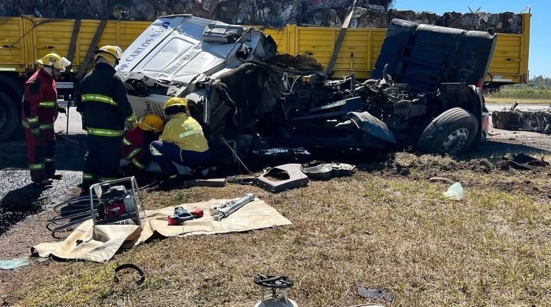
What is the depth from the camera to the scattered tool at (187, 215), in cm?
454.3
